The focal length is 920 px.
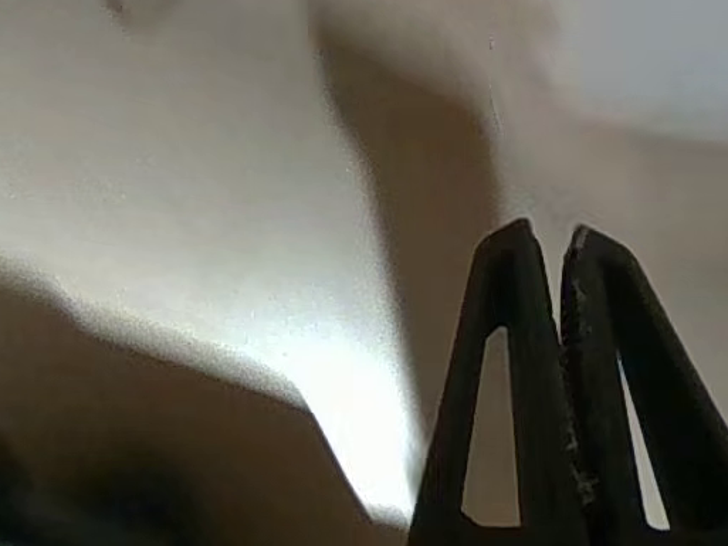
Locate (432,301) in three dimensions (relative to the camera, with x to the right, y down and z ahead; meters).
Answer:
(0.055, 0.022, 0.716)

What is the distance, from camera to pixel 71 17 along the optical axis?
682 millimetres

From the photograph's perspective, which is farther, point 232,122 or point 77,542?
point 232,122

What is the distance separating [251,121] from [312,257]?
109mm

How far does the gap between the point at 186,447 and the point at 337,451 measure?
4.64 inches

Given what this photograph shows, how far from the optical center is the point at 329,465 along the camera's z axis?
2.455 ft

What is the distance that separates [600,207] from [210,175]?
0.979ft

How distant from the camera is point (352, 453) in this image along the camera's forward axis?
2.448ft

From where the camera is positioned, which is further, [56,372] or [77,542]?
[56,372]

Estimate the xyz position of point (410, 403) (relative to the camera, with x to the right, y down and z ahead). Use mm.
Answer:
(40, 105, 738)

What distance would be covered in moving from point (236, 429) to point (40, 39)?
32.0 centimetres

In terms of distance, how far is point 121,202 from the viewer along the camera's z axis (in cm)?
71.6

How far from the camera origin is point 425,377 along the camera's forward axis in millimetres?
732

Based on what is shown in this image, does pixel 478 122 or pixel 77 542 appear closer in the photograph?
pixel 77 542

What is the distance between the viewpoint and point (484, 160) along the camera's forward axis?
700 mm

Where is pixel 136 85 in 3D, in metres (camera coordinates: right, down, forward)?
(-0.159, -0.134, 0.688)

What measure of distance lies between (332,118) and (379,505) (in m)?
0.313

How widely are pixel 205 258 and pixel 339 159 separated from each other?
12.8 centimetres

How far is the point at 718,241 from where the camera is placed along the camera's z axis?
71.3 centimetres

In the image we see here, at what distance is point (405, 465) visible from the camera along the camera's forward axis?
0.745 meters

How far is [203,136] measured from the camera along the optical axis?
0.691 metres
